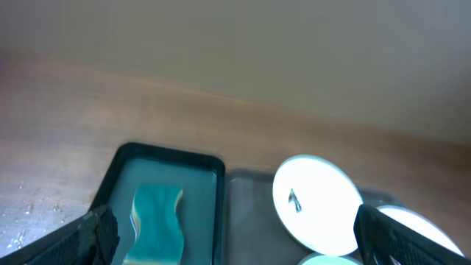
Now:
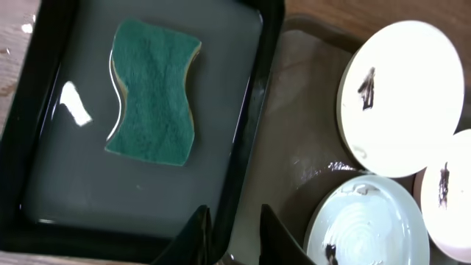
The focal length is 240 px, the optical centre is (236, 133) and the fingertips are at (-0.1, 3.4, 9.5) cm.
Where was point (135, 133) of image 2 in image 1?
[145, 243]
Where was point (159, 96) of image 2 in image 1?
[160, 221]
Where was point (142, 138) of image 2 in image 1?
[150, 246]
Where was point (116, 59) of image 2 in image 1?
[136, 204]
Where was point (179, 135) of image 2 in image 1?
[174, 242]
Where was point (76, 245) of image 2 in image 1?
out of view
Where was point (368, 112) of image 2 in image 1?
[301, 213]
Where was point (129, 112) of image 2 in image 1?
[142, 231]
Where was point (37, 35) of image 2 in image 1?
[103, 183]
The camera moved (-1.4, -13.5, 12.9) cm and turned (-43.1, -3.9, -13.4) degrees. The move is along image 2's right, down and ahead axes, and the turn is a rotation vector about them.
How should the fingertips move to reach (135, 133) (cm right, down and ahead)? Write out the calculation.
Same point in image 1: (145, 243)
Lens distortion: small
Without the rotation = (145, 243) rotated by (43.1, 3.9, 13.4) degrees = (164, 32)
Parallax in y = 32 − 133 = -101 px
Pixels from centre = 32 − 133 = -101 px
Depth = (focal length × move down − pixels from centre × move ahead) ÷ parallax = (240 × (-13.5) − (-101) × 12.9) ÷ (-101) = (-3240 − (-1302.9)) ÷ (-101) = -1937.1 ÷ (-101) = 19.2 cm
Right of the camera = (x − centre x) × depth ÷ focal length = (135 − 236) × 19.2 ÷ 240 = -8.1 cm
Down from the camera = (y − centre y) × depth ÷ focal length = (133 − 133) × 19.2 ÷ 240 = 0.0 cm
Offset = (right, down, depth) − fingertips = (-8.1, 0.0, 19.2) − (-0.1, 3.4, 9.5) = (-8.0, -3.4, 9.7) cm
Is that point where the fingertips would close? no
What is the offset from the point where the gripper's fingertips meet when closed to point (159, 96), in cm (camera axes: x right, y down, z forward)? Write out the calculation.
Same point in image 1: (160, 221)
Lens distortion: small
Without the rotation = (160, 221) rotated by (43.1, 3.9, 13.4) degrees = (179, 14)
Parallax in y = 14 − 96 = -82 px
Pixels from centre = 14 − 133 = -119 px
Depth = (focal length × move down − pixels from centre × move ahead) ÷ parallax = (240 × (-13.5) − (-119) × 12.9) ÷ (-82) = (-3240 − (-1535.1)) ÷ (-82) = -1704.9 ÷ (-82) = 20.8 cm
Right of the camera = (x − centre x) × depth ÷ focal length = (159 − 236) × 20.8 ÷ 240 = -6.7 cm
Down from the camera = (y − centre y) × depth ÷ focal length = (96 − 133) × 20.8 ÷ 240 = -3.2 cm
Offset = (right, down, depth) − fingertips = (-6.7, -3.2, 20.8) − (-0.1, 3.4, 9.5) = (-6.6, -6.6, 11.3) cm
Is that point where the fingertips would close? no
